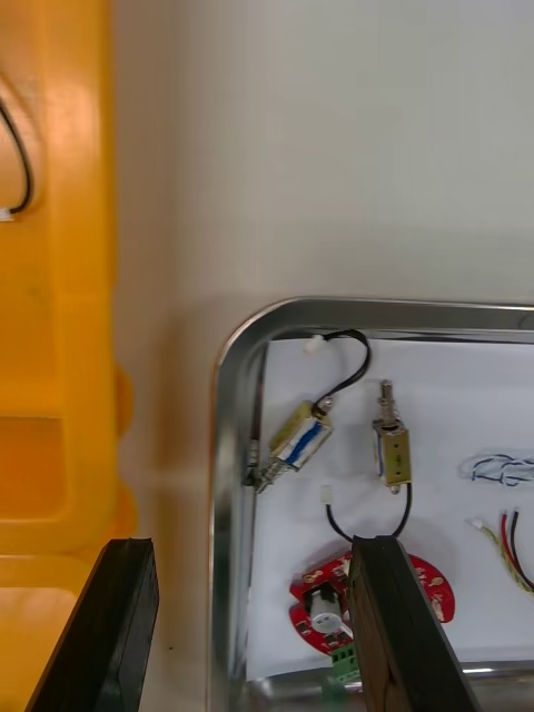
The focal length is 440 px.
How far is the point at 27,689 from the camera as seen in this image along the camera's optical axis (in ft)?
0.82

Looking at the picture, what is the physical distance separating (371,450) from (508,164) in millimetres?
148

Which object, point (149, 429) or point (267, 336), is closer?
point (267, 336)

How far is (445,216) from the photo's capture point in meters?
0.20

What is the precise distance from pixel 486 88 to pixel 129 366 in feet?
0.65

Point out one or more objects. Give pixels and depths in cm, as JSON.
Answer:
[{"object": "metal tray", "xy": [227, 378], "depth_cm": 17.6}]

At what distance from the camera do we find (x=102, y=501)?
146 mm

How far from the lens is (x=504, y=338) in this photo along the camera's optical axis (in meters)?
0.21

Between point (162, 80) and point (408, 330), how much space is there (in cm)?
14.1

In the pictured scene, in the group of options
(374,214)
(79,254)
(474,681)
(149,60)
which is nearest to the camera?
(79,254)

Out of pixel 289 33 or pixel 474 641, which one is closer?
pixel 289 33

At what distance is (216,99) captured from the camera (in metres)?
0.17

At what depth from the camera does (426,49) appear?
0.18 m

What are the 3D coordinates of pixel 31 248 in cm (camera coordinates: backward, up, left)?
(-18.3, 4.1, 9.5)

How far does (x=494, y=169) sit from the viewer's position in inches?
7.57

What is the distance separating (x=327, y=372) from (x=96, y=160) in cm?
13.6

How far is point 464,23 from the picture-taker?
0.575 ft

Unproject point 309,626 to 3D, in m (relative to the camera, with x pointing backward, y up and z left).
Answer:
(-0.251, -0.163, -0.031)
